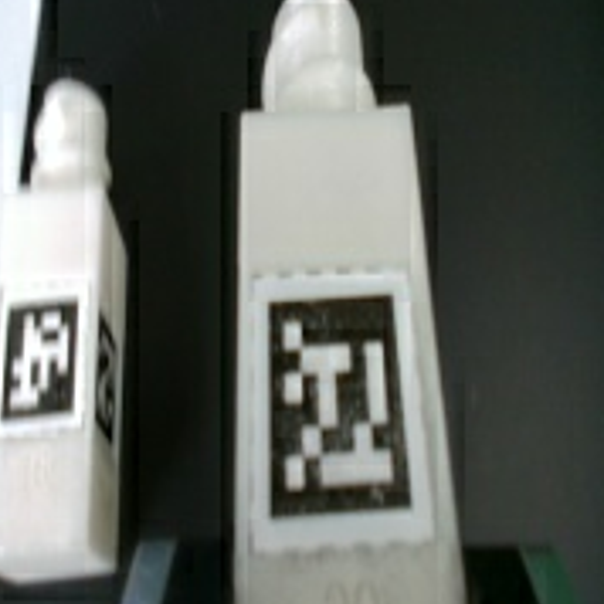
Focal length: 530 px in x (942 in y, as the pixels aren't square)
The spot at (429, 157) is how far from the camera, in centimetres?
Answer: 20.2 cm.
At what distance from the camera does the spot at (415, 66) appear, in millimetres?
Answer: 211 mm.
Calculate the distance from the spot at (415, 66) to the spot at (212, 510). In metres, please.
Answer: 0.123 m.
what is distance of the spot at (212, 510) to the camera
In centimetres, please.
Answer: 17.1 cm.
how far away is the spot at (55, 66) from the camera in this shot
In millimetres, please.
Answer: 200 mm.
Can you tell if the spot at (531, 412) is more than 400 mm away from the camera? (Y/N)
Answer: N.
